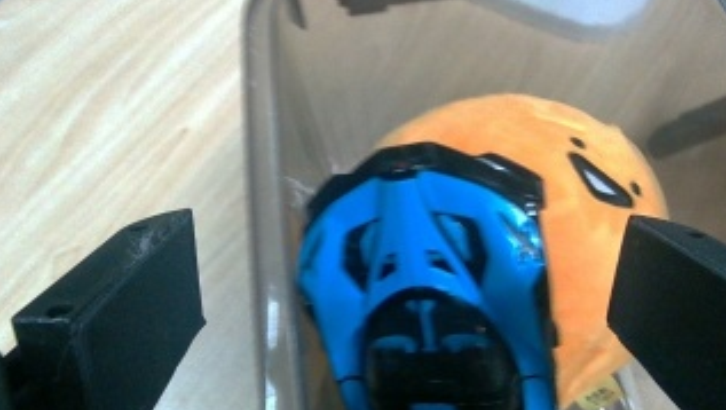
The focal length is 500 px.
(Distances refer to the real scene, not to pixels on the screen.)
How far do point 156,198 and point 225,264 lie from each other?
61mm

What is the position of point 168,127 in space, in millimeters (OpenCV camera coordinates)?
(-120, -48, 307)

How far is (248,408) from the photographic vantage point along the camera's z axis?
23.6 cm

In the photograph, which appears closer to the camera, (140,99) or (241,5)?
(140,99)

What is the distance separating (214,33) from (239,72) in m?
0.039

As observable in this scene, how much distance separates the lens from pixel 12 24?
34.8 cm

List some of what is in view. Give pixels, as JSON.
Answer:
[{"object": "bin", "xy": [264, 232]}]

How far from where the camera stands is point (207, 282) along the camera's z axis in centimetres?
26.4

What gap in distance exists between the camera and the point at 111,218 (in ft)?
0.925

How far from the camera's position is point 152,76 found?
0.324m

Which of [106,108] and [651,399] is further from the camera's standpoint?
[106,108]

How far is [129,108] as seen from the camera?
12.34 inches

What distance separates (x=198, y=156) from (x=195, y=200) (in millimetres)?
29

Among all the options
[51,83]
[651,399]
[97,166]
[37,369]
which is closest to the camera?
[37,369]

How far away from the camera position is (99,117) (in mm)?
311

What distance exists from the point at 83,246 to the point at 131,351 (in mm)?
238

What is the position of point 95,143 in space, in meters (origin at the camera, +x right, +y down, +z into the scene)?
(-0.164, -0.038, 0.303)

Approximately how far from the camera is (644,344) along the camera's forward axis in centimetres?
8.4
